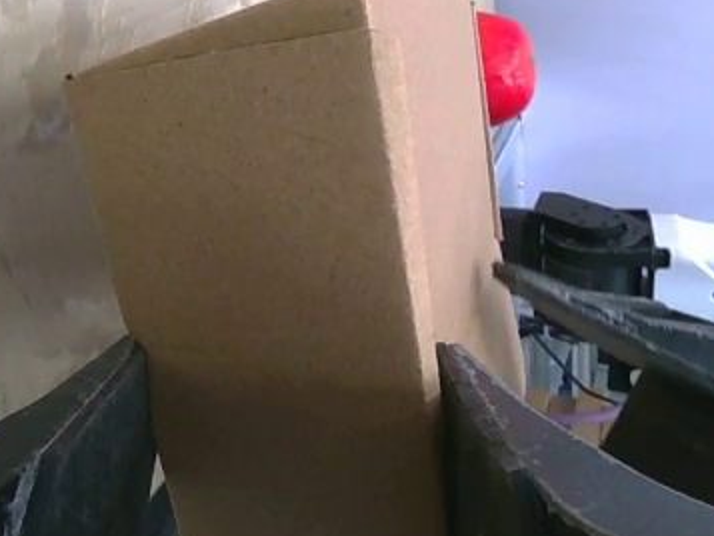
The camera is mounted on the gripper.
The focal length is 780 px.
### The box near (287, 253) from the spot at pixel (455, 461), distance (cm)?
4.0 cm.

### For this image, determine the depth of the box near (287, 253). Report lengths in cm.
12.1 cm.

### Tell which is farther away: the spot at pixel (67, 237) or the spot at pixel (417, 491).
The spot at pixel (67, 237).

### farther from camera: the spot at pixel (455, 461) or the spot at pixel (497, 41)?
The spot at pixel (497, 41).

